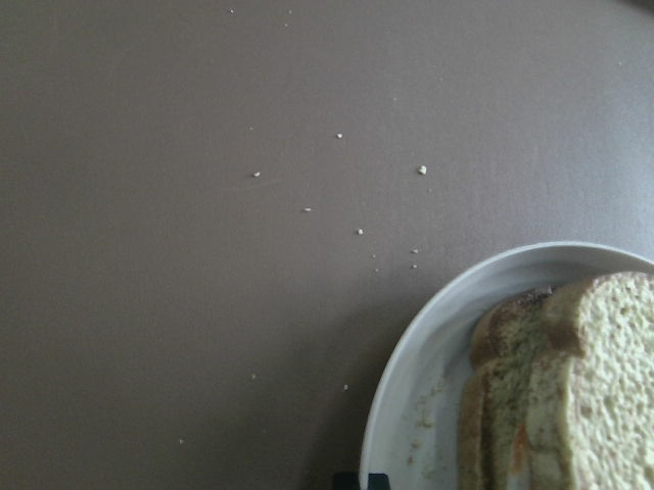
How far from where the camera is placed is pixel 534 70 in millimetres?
250

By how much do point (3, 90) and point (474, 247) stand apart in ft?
0.643

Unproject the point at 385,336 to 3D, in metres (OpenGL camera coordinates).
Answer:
(0.023, -0.035, -0.186)

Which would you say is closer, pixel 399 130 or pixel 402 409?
pixel 402 409

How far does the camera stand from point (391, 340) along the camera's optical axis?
18.6cm

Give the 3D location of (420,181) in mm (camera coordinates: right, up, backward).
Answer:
(41, 30, -211)

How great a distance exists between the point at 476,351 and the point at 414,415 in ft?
0.113

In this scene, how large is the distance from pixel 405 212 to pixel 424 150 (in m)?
0.033

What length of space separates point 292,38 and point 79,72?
0.090 meters

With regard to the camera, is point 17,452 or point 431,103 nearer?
point 17,452

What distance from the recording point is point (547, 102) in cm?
24.6

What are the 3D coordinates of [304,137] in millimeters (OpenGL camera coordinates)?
(-10, 47, -202)

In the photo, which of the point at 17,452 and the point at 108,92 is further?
the point at 108,92

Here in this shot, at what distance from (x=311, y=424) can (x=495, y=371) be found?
0.070 metres

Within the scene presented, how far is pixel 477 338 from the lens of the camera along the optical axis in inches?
7.27

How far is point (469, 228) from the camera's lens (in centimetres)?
21.1

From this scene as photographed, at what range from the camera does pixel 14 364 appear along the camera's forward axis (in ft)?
0.496

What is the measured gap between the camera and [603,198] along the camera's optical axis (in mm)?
237

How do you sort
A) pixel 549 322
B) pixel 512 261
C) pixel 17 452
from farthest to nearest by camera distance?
pixel 512 261 → pixel 549 322 → pixel 17 452

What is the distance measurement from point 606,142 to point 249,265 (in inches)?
7.84

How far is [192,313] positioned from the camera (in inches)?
6.69

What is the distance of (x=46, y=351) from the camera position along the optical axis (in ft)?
0.507

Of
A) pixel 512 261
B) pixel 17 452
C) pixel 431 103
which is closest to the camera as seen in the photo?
pixel 17 452
